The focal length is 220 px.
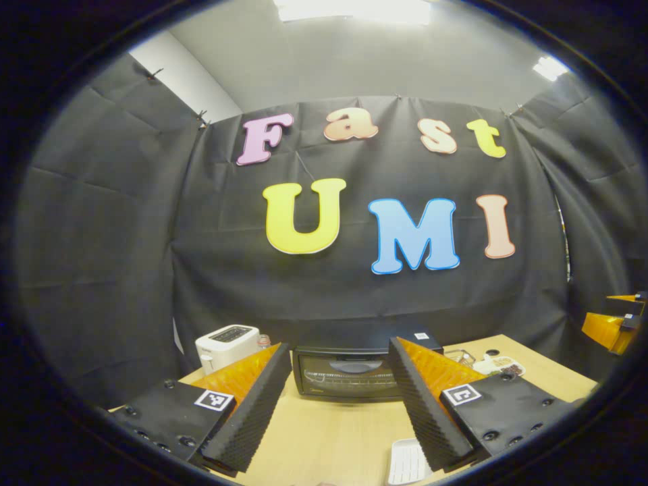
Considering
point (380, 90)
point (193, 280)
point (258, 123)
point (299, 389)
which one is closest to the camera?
point (299, 389)

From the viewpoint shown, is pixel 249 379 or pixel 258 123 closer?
pixel 249 379

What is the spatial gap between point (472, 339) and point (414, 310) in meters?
0.345

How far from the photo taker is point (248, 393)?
75mm

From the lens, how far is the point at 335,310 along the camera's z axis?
2.636 ft

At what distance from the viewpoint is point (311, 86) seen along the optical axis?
1695 millimetres

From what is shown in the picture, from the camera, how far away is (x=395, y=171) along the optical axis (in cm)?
86.4

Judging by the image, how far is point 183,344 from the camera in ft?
2.697

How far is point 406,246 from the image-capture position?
799mm

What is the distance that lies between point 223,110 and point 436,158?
79.57 inches

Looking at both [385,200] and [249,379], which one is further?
[385,200]

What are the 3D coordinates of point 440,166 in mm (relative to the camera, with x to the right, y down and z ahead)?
(535, -408, 837)

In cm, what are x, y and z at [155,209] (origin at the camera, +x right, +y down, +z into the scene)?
(-78.5, -18.1, 76.6)

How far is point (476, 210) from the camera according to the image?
2.547 feet

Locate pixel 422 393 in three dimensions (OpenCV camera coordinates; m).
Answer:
(0.044, 0.077, 0.067)

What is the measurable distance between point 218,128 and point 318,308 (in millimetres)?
1320

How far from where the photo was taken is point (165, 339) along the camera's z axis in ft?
2.241

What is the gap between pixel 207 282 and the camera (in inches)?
33.83

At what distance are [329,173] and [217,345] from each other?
33.50 inches

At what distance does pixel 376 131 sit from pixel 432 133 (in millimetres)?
297

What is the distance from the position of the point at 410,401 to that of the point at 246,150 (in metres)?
1.217

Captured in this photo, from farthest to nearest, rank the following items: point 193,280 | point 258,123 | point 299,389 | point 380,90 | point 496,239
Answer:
point 380,90, point 258,123, point 193,280, point 496,239, point 299,389
